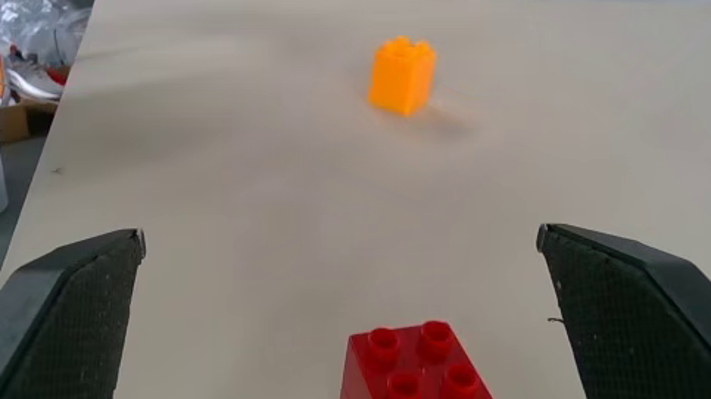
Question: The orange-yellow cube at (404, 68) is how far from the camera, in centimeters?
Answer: Roughly 37.3cm from the viewpoint.

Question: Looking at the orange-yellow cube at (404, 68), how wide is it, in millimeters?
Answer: 40mm wide.

